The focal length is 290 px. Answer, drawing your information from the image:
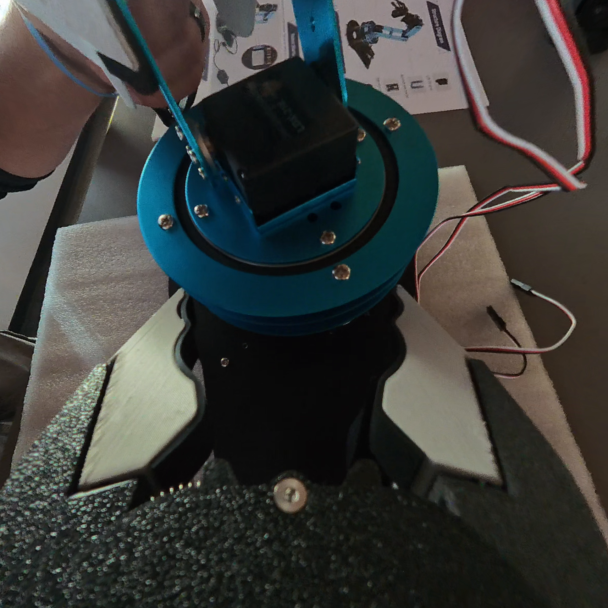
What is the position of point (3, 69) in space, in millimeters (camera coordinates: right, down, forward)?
(-204, -158, 190)

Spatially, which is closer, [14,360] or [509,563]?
[509,563]

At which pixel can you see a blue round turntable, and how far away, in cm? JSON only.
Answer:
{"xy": [396, 211], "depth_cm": 10.8}

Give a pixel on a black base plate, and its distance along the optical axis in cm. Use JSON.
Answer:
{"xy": [285, 396], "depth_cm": 15.9}

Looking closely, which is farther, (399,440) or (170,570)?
(399,440)

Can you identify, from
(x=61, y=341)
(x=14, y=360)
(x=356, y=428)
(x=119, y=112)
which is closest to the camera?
(x=356, y=428)

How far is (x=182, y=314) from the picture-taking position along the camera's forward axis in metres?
0.107

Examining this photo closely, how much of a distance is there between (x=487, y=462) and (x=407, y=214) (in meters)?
0.081

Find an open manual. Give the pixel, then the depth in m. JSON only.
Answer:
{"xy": [396, 27], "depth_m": 0.286}

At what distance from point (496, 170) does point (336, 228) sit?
0.613ft

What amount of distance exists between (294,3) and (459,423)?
13.8 cm

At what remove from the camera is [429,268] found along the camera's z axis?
0.631 ft

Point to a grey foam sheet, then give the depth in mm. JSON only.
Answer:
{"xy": [101, 285], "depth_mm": 198}

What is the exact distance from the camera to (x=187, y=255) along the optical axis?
0.105 meters

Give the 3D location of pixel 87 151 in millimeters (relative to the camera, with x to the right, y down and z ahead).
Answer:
(-1326, -929, 1723)

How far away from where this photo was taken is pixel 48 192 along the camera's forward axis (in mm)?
1484

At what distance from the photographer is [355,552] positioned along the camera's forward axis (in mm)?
44

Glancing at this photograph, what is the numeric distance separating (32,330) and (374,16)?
170.9 centimetres

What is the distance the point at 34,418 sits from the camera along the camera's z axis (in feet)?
0.548

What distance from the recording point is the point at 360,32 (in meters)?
0.286

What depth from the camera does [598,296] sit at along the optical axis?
183 millimetres
